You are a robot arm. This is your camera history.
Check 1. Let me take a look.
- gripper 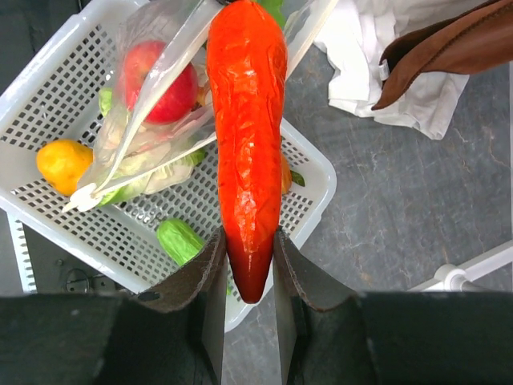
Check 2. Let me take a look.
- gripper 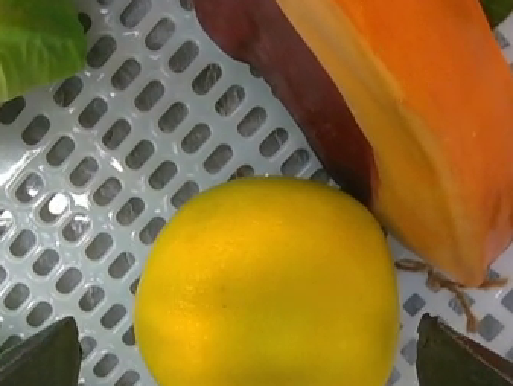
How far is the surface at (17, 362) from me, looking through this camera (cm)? 11.4 cm
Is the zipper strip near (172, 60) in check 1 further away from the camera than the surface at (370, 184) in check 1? No
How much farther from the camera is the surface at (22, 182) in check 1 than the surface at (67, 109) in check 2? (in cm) 15.8 cm
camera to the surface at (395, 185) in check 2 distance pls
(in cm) 14.0 cm
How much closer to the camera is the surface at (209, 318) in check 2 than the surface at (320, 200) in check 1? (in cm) 26.0 cm
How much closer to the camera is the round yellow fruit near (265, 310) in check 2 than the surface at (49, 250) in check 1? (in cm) 28.2 cm
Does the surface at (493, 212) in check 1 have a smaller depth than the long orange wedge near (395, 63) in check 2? No
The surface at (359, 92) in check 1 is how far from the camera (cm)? 48.3 cm
